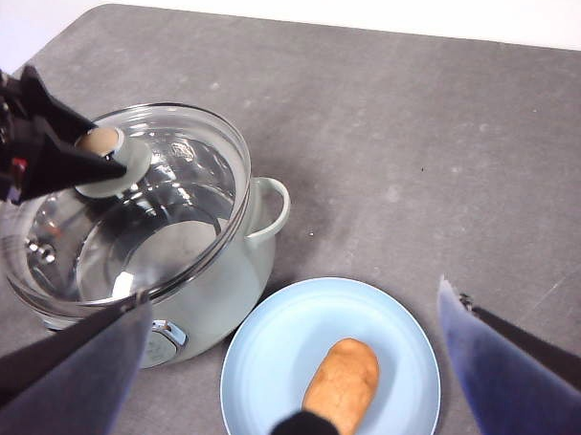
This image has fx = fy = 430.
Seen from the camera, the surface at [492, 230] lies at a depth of 475 mm.
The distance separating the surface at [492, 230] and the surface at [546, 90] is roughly 248 mm.
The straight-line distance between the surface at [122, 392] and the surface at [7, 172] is 274 mm.
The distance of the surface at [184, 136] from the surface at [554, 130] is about 452 mm.
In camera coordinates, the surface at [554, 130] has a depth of 540 mm.
